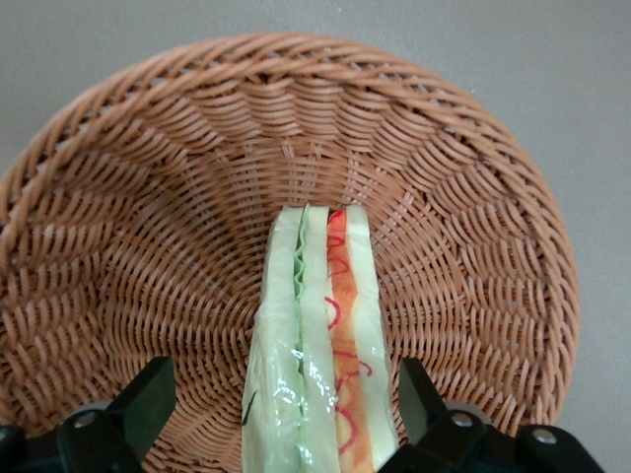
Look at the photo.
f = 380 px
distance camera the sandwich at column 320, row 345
15.3 centimeters
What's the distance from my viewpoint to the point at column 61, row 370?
20.6 centimeters
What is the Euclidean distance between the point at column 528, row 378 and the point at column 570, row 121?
14.8 centimeters
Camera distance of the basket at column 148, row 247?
21.2 centimeters
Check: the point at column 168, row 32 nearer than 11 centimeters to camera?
no
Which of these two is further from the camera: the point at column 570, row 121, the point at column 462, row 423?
the point at column 570, row 121
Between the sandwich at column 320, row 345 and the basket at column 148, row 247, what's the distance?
11.9 centimeters
